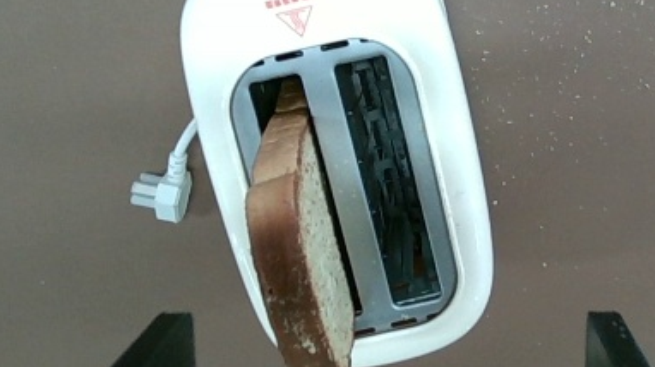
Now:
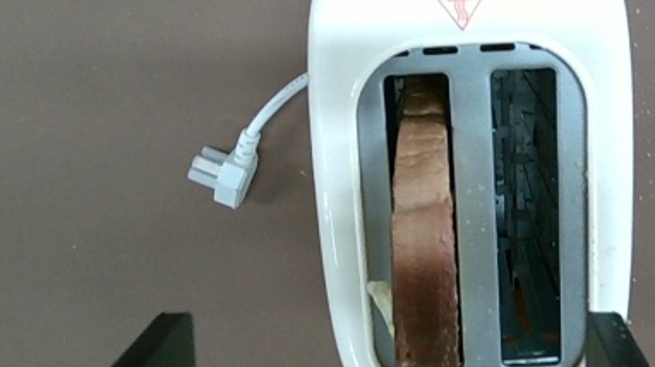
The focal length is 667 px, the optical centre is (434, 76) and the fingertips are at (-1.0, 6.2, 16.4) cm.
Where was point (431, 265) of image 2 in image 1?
[278, 219]
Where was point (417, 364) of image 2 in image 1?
[278, 297]
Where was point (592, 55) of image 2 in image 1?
[410, 39]
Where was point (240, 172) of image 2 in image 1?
[175, 189]
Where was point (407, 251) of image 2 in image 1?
[257, 213]
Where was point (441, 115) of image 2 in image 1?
[304, 108]
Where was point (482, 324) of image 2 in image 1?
[370, 274]
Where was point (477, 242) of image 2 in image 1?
[351, 207]
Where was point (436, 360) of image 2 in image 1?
[292, 292]
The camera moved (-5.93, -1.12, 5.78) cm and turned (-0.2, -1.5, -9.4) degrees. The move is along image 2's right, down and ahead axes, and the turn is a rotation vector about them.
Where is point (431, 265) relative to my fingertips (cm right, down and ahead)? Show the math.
Same point in image 1: (278, 219)
Lens distortion: small
Corrected for the turn = (278, 219) rotated by (0.2, 1.5, 9.4) degrees = (275, 190)
Parallax in x = 275 - 431 = -156 px
Pixels from centre = 275 - 434 = -159 px
Depth = (focal length * move right - pixels from centre * move ahead) / parallax = (667 * (-5.93) - (-159) * 5.78) / (-156) = (-3955.31 - (-919.02)) / (-156) = -3036.29 / (-156) = 19.5 cm
Right of the camera = (x - centre x) * depth / focal length = (431 - 434) * 19.5 / 667 = -0.1 cm
Down from the camera = (y - centre y) * depth / focal length = (265 - 76) * 19.5 / 667 = 5.5 cm
Offset = (right, down, depth) - fingertips = (-0.1, 5.5, 19.5) - (-1.0, 6.2, 16.4) = (0.9, -0.7, 3.1) cm
Between the fingers? no
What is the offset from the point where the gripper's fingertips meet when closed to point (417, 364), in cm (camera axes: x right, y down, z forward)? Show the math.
Same point in image 1: (278, 297)
Lens distortion: small
Corrected for the turn = (278, 297) rotated by (0.2, 1.5, 9.4) degrees = (263, 266)
Parallax in x = 263 - 417 = -154 px
Pixels from centre = 263 - 434 = -171 px
Depth = (focal length * move right - pixels from centre * move ahead) / parallax = (667 * (-5.93) - (-171) * 5.78) / (-154) = (-3955.31 - (-988.38)) / (-154) = -2966.93 / (-154) = 19.3 cm
Right of the camera = (x - centre x) * depth / focal length = (417 - 434) * 19.3 / 667 = -0.5 cm
Down from the camera = (y - centre y) * depth / focal length = (364 - 76) * 19.3 / 667 = 8.3 cm
Offset = (right, down, depth) - fingertips = (-0.5, 8.3, 19.3) - (-1.0, 6.2, 16.4) = (0.5, 2.1, 2.9) cm
Between the fingers? no
